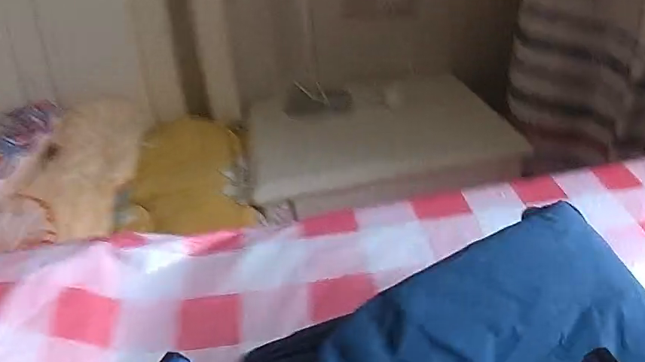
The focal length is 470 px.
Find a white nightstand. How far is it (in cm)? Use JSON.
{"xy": [411, 137], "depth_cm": 89.2}
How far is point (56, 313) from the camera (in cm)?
32.3
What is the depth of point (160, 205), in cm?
76.3
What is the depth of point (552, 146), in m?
0.92
